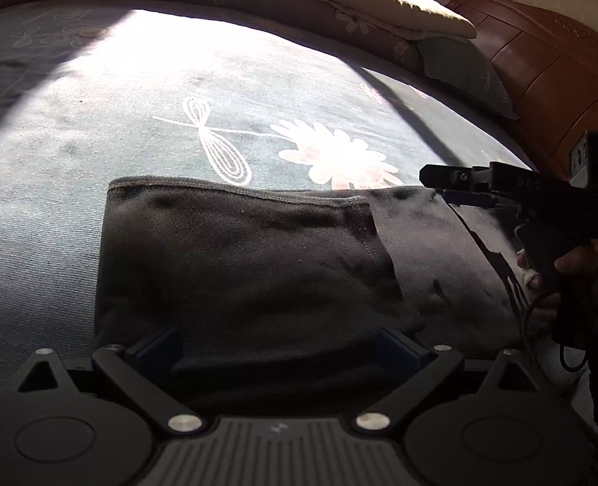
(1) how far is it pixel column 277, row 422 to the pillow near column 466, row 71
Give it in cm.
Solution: ~116.4 centimetres
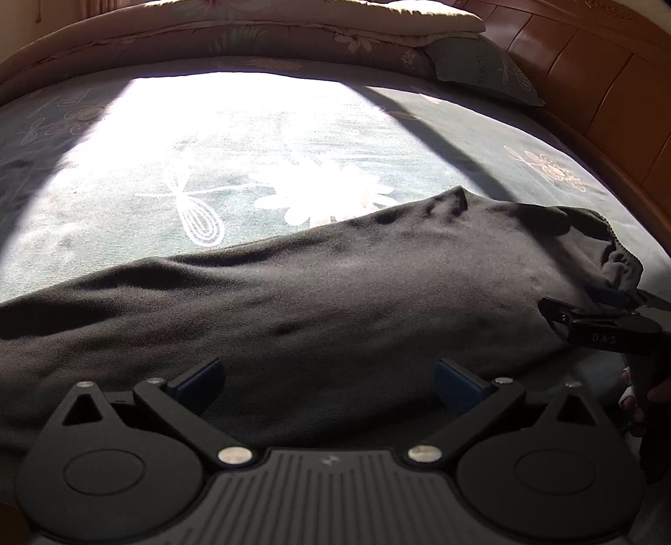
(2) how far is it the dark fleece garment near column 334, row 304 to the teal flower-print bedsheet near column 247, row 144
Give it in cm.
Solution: ~25.7 centimetres
